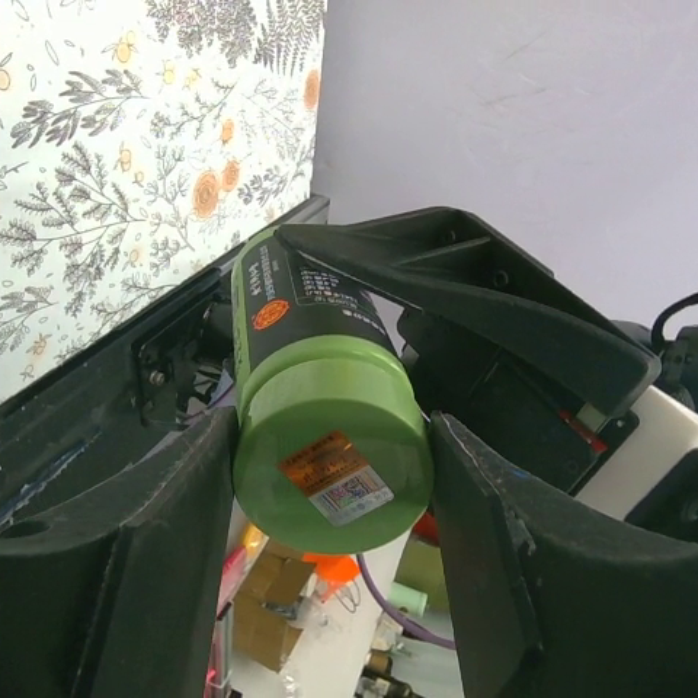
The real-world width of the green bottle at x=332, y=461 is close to 4.5 cm.
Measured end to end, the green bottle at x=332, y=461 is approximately 8.3 cm.
